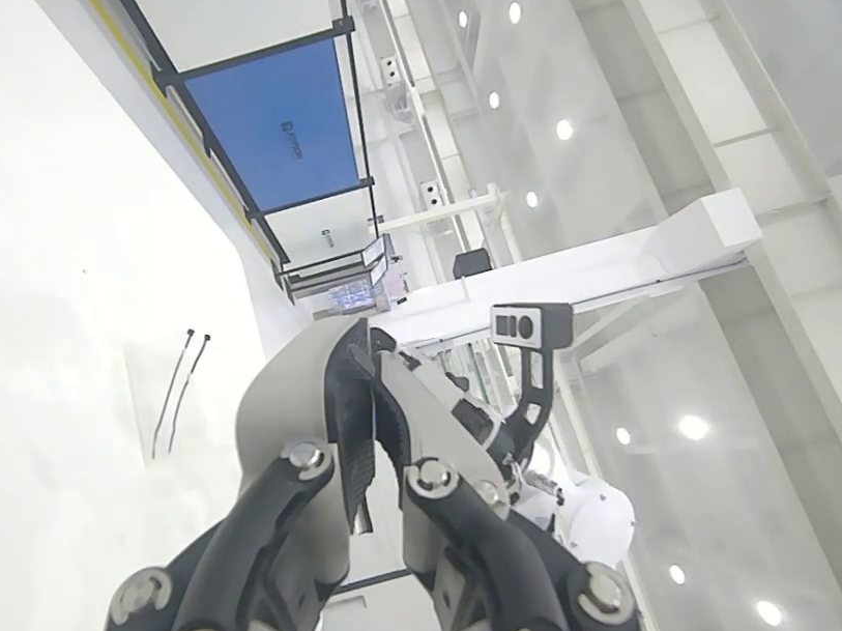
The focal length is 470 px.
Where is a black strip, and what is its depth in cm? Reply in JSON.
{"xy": [343, 24], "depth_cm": 206.1}
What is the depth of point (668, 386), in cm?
370.5
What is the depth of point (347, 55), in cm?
221.9
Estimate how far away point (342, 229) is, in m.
3.682
